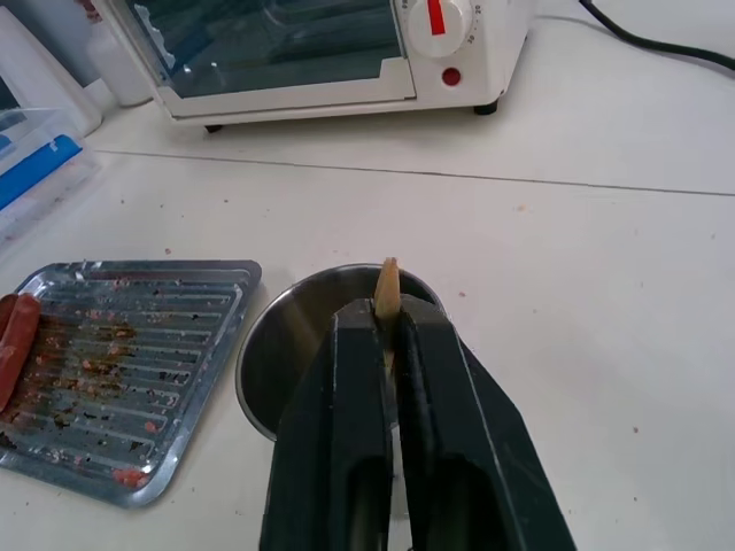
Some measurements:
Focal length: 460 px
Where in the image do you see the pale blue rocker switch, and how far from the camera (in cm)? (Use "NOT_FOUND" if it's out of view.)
NOT_FOUND

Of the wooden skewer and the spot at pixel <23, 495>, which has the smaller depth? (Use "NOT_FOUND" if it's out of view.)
The wooden skewer, I think.

